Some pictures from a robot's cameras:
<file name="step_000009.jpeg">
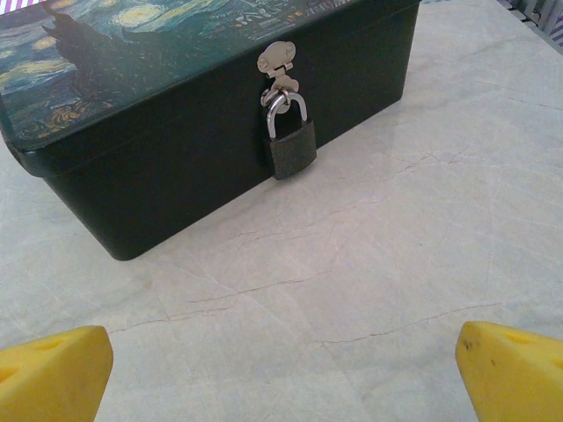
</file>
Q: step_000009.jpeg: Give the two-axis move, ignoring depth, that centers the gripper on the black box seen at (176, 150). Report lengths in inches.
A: Left by 2 inches, then up by 1 inch.
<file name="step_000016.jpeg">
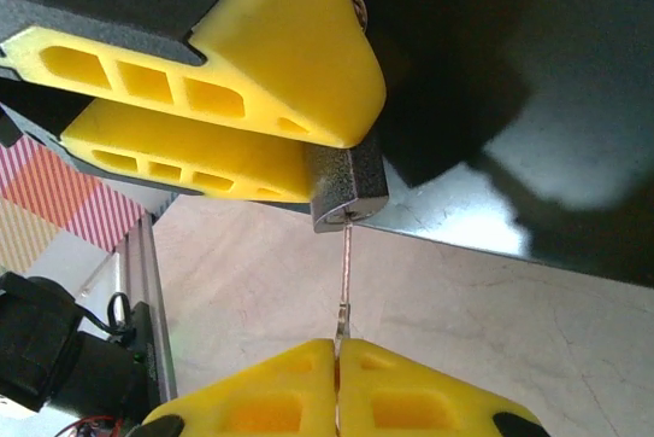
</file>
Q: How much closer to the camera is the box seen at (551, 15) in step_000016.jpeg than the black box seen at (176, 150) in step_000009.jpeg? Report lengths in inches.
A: 4 inches.
